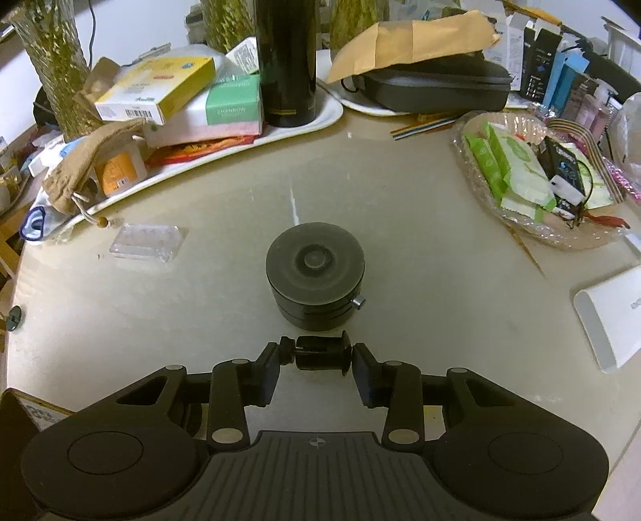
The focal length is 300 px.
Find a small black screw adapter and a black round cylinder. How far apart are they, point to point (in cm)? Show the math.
Small black screw adapter: at (321, 355), depth ~ 13.6 cm
Black round cylinder: at (315, 275), depth ~ 17.0 cm
Offset across the image ~ 3.8 cm
Depth offset = 17.0 - 13.6 = 3.4 cm
Total distance = sqrt(offset across the image**2 + depth offset**2) = sqrt(3.8**2 + 3.4**2) = 5.1 cm
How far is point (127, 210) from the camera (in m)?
0.26
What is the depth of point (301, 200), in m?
0.26
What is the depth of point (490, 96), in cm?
28.4
